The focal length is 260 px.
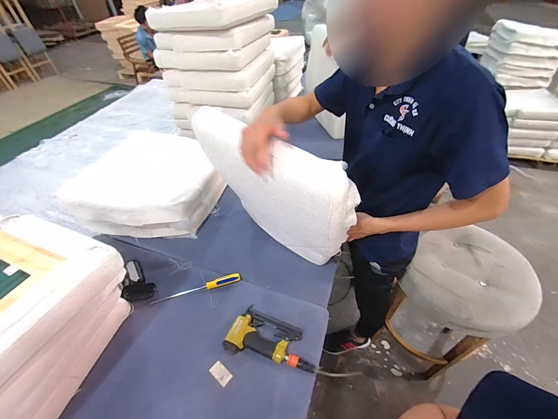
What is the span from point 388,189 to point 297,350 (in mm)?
513

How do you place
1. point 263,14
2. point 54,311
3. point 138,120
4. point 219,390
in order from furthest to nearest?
point 138,120 > point 263,14 > point 219,390 > point 54,311

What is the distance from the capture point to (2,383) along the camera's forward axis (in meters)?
0.493

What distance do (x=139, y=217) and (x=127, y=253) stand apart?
0.167 meters

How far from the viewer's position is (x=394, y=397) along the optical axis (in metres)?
1.294

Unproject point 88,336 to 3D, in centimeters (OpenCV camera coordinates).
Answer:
(-50.0, 33.3, 68.4)

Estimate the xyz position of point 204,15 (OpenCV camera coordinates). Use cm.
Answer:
(-31.9, -83.6, 112.4)

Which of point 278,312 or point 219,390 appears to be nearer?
point 219,390

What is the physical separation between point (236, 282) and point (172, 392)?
13.25 inches

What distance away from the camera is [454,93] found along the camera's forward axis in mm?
450

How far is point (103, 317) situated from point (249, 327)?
404 mm

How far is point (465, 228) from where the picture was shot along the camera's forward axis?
1.074 m

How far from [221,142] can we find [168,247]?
1.738ft

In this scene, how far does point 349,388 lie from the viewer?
1.291 m

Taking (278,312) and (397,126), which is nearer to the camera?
(397,126)

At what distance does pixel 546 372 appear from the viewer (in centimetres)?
131.9

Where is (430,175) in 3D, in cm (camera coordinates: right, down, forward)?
(33.5, -7.5, 57.7)

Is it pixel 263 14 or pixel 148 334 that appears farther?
pixel 263 14

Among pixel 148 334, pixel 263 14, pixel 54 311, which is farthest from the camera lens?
pixel 263 14

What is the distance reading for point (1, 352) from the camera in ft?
1.566

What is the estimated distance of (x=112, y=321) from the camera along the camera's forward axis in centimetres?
75.3

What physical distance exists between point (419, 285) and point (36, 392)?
1.119 meters

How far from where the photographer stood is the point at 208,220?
1087 mm
